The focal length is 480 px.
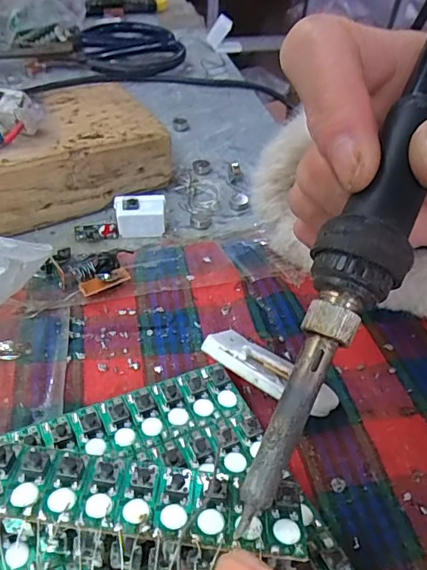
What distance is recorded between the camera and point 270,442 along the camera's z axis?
115mm

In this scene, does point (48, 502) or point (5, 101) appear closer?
point (48, 502)

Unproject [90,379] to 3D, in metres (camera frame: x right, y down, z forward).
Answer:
(-0.048, 0.037, 0.181)

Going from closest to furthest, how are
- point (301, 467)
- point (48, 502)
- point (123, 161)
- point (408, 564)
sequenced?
point (48, 502) < point (408, 564) < point (301, 467) < point (123, 161)

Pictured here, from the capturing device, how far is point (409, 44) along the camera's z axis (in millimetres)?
139

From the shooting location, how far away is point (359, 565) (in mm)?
141

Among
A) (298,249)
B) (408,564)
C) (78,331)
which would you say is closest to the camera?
(408,564)

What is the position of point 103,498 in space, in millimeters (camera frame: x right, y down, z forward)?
(-28, 55, 118)

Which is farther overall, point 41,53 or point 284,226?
point 41,53

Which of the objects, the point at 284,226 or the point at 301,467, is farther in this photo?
the point at 284,226

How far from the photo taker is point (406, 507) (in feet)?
0.508

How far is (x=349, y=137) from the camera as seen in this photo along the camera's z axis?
0.122 m

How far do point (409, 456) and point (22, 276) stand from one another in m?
0.156

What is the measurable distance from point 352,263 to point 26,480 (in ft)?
0.322

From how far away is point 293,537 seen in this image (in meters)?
0.117

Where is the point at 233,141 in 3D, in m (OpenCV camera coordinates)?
(0.014, -0.101, 0.351)

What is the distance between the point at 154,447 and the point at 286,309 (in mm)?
93

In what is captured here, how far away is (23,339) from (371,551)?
14.8 centimetres

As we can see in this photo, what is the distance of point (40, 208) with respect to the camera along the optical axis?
0.812ft

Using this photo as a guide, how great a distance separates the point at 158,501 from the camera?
120 mm

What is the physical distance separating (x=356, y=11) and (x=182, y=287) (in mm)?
2098

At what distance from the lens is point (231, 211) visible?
282 mm

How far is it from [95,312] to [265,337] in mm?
74
